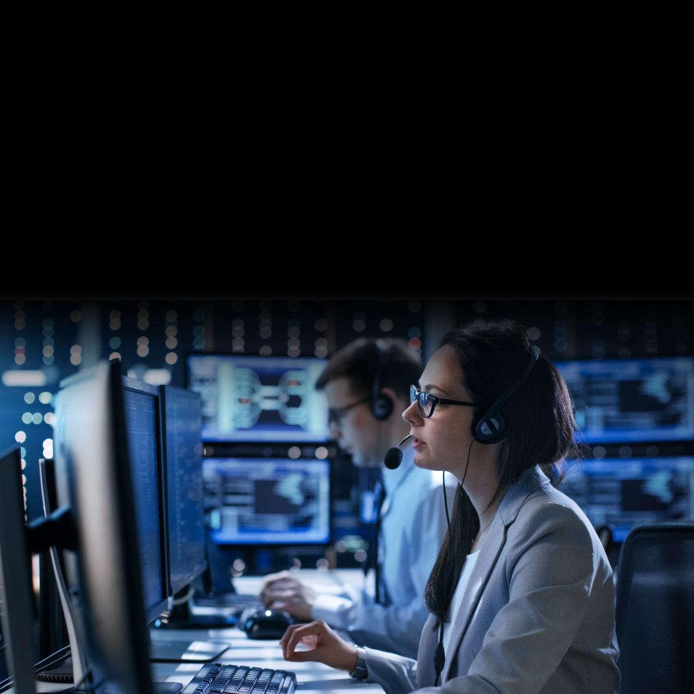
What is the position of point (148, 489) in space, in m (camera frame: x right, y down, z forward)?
(-0.34, 0.24, 1.13)

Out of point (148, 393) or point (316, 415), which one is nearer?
point (148, 393)

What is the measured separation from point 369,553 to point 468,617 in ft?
3.91

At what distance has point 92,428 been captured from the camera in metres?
0.68

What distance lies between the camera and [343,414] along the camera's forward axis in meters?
2.06

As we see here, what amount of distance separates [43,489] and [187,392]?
0.47 metres

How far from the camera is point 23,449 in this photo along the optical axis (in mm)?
1283

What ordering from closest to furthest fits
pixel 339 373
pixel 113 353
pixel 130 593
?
1. pixel 130 593
2. pixel 339 373
3. pixel 113 353

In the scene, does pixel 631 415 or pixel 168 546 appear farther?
pixel 631 415

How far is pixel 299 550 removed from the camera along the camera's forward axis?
2482 millimetres

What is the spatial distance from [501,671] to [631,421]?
1.76 meters

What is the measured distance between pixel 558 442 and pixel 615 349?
1.81 meters

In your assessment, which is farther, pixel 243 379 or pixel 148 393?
pixel 243 379

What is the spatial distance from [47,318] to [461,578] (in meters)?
2.04

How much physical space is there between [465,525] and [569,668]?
31cm

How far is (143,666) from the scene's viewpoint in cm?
63

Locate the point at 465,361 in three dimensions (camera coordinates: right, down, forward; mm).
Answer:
(211, 26, 1177)

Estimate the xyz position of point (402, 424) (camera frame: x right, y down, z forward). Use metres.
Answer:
(0.17, 0.23, 1.99)

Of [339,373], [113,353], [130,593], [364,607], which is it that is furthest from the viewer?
[113,353]

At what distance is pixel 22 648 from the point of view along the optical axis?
0.73m

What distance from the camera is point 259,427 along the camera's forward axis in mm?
2289

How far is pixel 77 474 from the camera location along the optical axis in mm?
713

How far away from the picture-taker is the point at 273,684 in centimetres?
109
